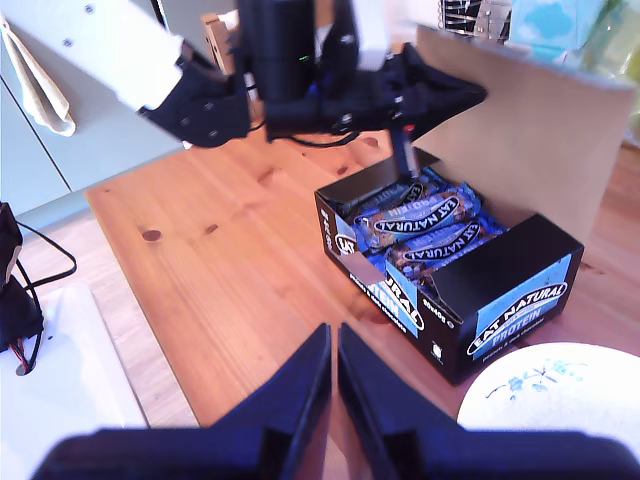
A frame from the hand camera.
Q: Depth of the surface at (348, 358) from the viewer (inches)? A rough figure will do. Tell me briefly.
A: Approximately 4 in.
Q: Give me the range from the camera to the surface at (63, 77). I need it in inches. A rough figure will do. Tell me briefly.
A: 75 in, roughly.
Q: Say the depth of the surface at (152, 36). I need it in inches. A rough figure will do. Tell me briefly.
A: The camera is 12 in from the surface at (152, 36).
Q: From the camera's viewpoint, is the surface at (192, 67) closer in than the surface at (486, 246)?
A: yes
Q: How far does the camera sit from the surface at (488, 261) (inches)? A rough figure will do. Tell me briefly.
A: 15 in from the camera.
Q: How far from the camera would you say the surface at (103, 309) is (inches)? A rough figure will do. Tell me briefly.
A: Roughly 66 in from the viewpoint.
